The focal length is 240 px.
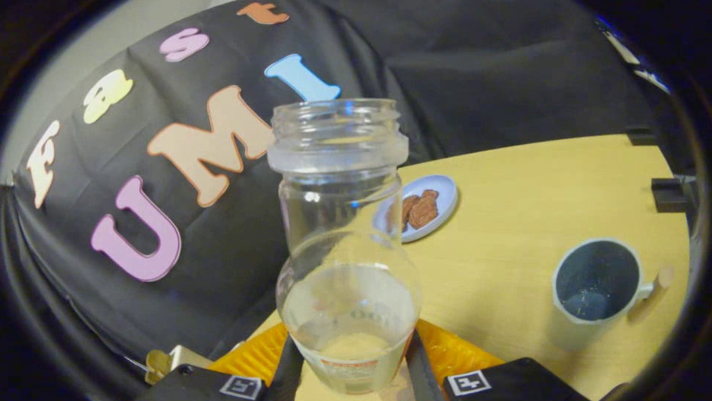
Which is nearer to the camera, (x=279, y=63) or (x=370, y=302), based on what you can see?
(x=370, y=302)

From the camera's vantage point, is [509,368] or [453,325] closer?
[509,368]

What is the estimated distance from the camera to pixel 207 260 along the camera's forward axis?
0.558 m

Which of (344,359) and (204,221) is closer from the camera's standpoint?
(344,359)

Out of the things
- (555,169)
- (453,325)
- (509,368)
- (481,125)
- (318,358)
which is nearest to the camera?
(509,368)

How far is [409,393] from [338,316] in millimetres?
239

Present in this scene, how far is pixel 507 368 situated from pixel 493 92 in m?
0.967

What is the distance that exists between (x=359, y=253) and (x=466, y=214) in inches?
16.34

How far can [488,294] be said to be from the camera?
0.854 feet

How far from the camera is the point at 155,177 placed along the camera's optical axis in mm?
508

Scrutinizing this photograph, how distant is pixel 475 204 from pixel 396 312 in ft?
1.415

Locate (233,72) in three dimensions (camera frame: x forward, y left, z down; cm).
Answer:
(64.4, 41.5, -52.1)

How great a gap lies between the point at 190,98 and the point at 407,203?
75.1 centimetres

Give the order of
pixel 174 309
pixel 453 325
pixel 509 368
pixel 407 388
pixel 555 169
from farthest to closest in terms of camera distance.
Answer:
pixel 174 309 > pixel 555 169 > pixel 453 325 > pixel 407 388 > pixel 509 368

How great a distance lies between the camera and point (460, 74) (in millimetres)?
759

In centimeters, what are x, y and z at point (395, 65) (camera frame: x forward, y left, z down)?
(92.1, -17.4, -70.2)

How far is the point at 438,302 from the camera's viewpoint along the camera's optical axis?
29.4 cm

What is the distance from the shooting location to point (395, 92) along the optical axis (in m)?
0.942

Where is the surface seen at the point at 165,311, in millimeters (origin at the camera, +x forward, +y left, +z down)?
(468, 564, 346)

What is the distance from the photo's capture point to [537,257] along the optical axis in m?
0.260

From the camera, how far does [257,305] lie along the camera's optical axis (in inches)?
24.04

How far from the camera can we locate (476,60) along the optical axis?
26.26 inches
